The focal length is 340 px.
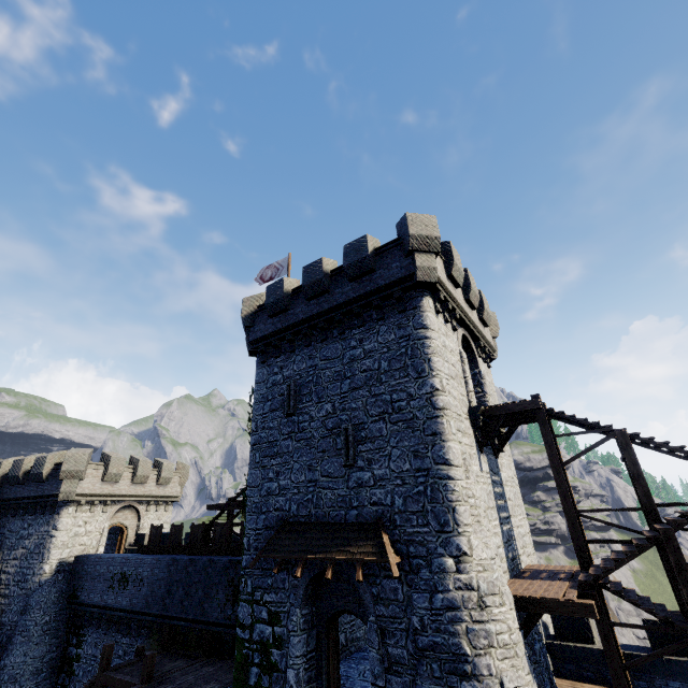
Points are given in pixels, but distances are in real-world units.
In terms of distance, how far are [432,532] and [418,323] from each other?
23.6 ft

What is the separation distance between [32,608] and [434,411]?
2801 cm

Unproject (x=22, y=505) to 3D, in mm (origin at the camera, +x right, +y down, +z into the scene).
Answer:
(-23281, 11699, 24875)

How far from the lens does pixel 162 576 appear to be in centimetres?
1919

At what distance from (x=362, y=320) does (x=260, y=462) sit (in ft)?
26.2

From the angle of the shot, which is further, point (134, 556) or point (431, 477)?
point (134, 556)

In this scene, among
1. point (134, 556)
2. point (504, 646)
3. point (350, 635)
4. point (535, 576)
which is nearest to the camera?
point (504, 646)

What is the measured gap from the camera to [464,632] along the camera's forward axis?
9.13 metres

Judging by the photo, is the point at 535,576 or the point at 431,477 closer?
the point at 431,477

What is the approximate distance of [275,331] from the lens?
1753 centimetres

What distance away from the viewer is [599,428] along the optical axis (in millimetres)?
12695

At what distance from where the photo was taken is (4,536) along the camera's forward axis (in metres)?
24.7

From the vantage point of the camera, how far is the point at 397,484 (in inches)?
462

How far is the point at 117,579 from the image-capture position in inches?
822

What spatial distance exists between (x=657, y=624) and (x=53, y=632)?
31.6 m

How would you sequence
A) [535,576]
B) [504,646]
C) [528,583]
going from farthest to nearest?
[535,576]
[528,583]
[504,646]

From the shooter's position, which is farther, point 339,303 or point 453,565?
point 339,303

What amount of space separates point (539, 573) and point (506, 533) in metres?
1.57

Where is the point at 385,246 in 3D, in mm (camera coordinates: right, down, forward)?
(1828, -4297, 15195)

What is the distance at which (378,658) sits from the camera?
10125 millimetres

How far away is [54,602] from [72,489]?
665 cm

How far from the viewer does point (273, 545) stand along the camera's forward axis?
13242 millimetres

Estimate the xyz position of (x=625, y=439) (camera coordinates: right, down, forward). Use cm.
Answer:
(987, 334, 1208)
